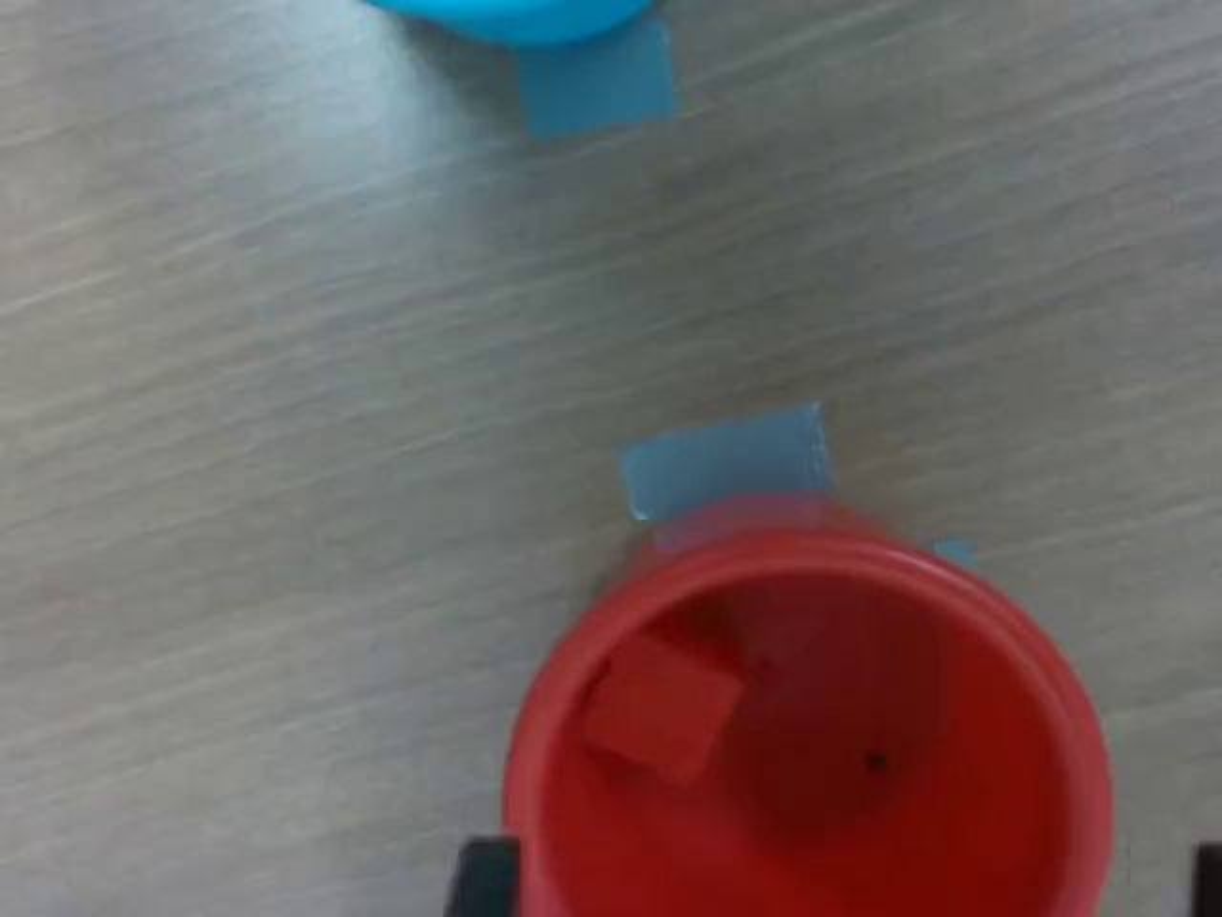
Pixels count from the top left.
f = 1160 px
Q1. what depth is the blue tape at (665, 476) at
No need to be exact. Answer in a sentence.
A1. It's 252 millimetres away.

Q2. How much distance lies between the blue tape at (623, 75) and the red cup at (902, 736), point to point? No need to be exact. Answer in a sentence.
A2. It's about 150 millimetres.

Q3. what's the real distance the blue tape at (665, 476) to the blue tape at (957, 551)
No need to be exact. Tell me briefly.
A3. Straight line: 64 millimetres.

